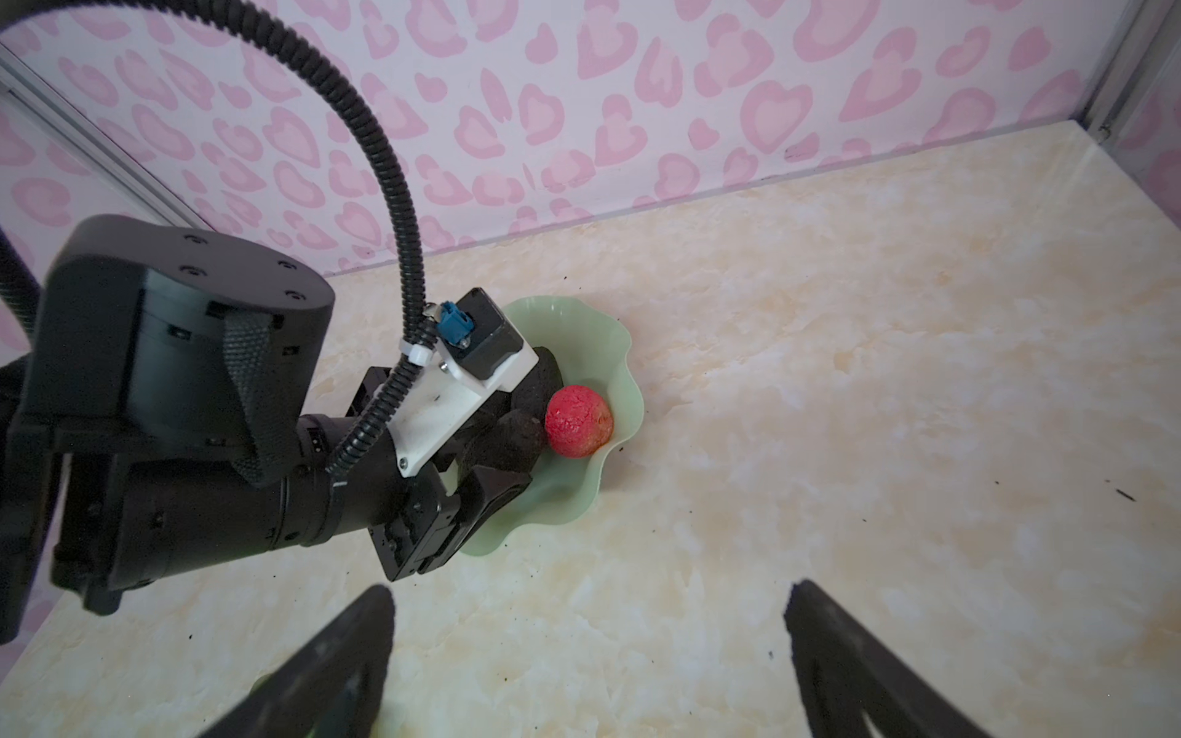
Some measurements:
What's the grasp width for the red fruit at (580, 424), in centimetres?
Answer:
5.4 cm
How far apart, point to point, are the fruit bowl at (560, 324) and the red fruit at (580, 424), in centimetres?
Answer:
11.6 cm
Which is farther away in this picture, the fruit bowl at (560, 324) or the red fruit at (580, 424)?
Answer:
the fruit bowl
